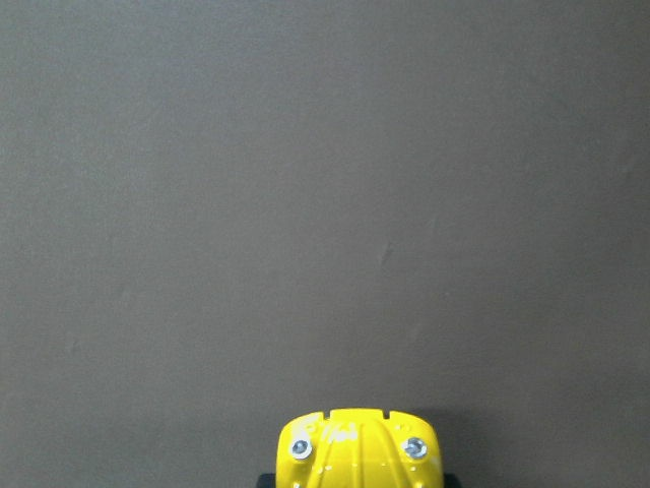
Say the depth of the spot at <486, 203>.
17.5 centimeters

Estimate how far the spot at <627, 17> lies from the spot at <372, 348> in the physical scene.
15.5 centimeters

From where this photo was taken, how far away is the spot at <107, 64>?
18.7 centimeters

